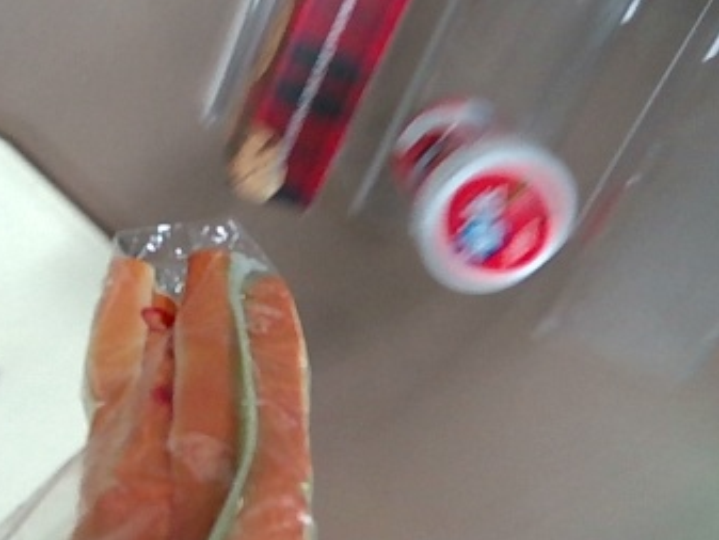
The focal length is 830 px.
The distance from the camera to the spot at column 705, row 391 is 58.2 centimetres.
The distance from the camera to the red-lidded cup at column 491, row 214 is 31.5 centimetres.
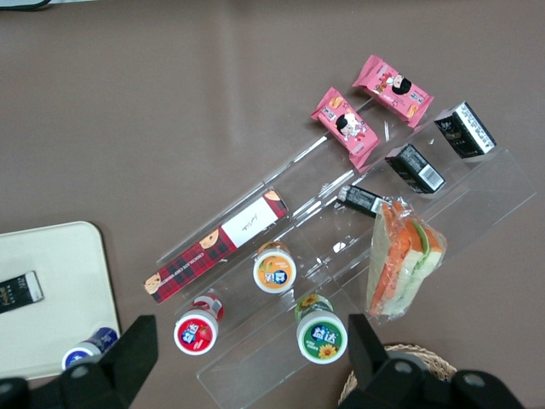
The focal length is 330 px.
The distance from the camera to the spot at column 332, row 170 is 57.9 centimetres.
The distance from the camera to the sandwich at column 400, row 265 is 34.9 centimetres.
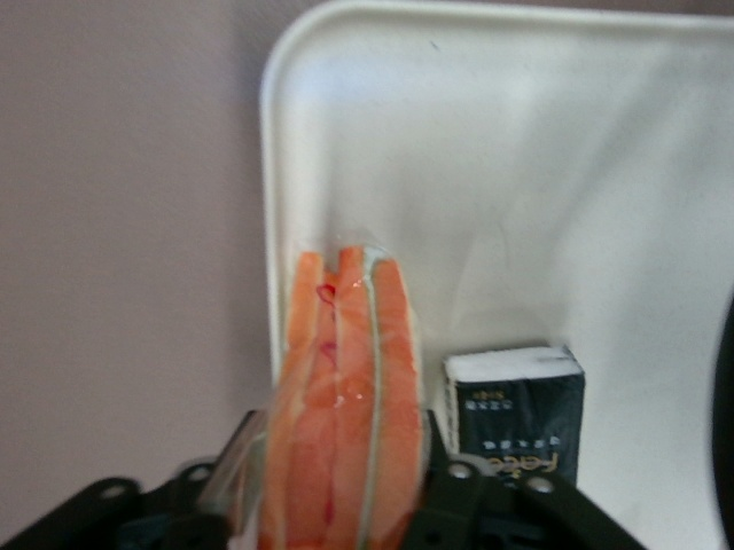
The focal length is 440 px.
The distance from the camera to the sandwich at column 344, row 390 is 12.5 centimetres.
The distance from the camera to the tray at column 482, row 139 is 16.3 centimetres.
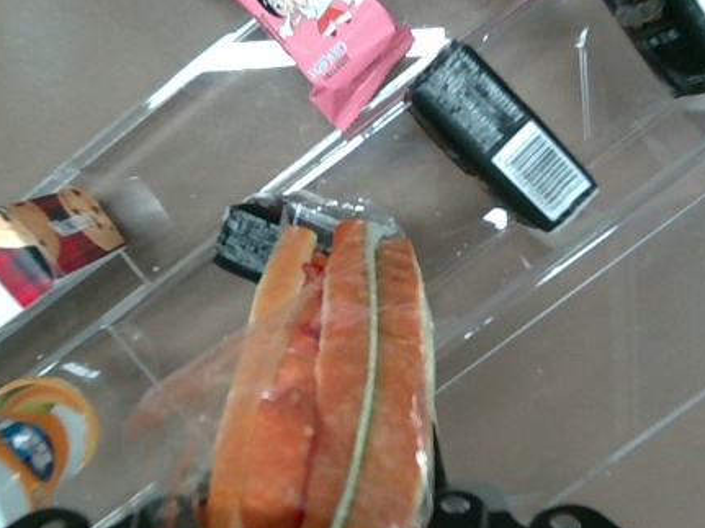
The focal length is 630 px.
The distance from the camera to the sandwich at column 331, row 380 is 11.9 centimetres.
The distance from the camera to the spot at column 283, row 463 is 10.6 centimetres.
